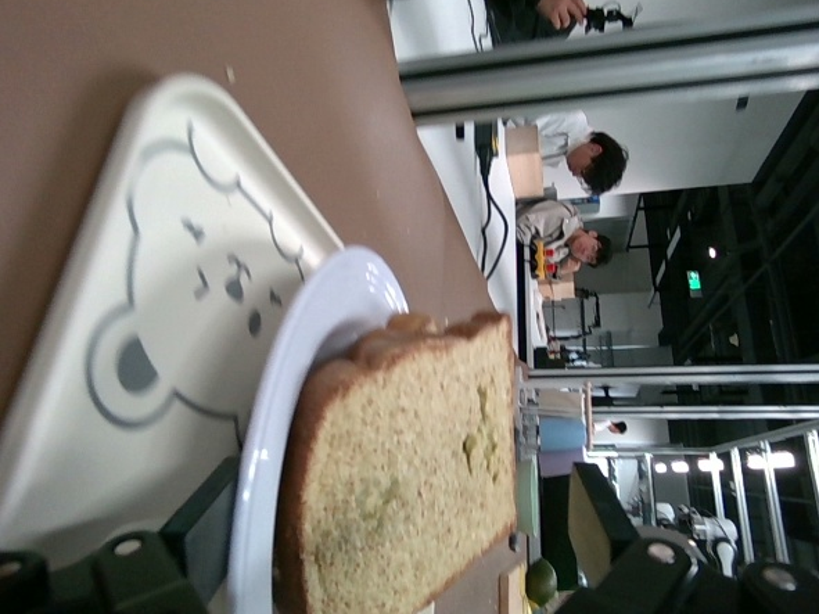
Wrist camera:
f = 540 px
hand lateral shift for the plate at (349, 298): 0.029 metres to the left
fingertips to the plate at (349, 298) along approach axis: 0.054 metres
